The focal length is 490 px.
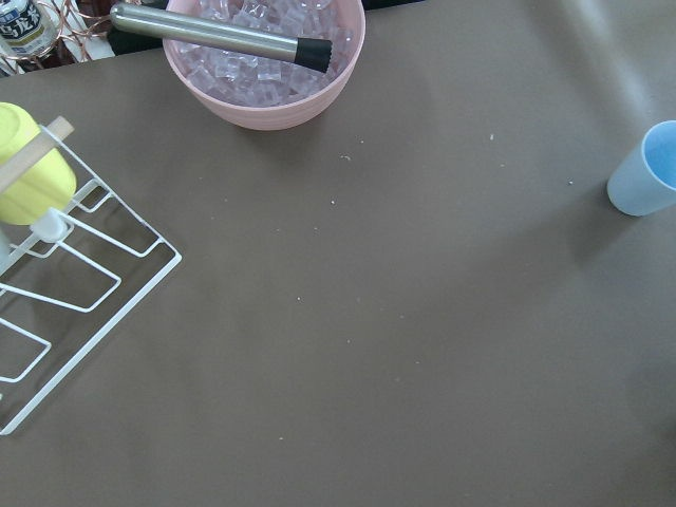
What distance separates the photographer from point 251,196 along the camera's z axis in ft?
1.72

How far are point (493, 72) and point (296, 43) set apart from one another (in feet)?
0.81

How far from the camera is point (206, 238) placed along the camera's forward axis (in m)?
0.51

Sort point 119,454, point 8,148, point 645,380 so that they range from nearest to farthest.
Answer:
1. point 8,148
2. point 119,454
3. point 645,380

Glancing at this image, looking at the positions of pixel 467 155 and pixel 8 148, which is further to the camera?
pixel 467 155

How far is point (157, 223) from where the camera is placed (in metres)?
0.51

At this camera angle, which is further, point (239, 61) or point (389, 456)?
point (239, 61)

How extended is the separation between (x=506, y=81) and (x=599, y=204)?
0.18 m

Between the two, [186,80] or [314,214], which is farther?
[314,214]

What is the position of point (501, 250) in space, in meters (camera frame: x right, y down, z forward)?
(0.170, -0.006, 0.513)

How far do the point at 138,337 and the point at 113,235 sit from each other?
0.11m

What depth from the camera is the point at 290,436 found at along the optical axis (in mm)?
454

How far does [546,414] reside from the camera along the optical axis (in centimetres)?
46.5

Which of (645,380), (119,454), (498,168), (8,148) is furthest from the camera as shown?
(498,168)

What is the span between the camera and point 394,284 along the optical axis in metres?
0.50

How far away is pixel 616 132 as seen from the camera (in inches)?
22.00

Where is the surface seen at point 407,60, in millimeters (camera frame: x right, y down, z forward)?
(81, -232, 582)

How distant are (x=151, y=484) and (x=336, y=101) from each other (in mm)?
433

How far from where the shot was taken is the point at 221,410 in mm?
459

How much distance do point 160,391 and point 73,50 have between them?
1.349 ft

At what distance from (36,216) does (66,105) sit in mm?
234

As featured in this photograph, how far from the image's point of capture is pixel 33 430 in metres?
0.45

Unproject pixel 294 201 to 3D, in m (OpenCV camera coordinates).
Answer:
(-0.047, -0.059, 0.525)
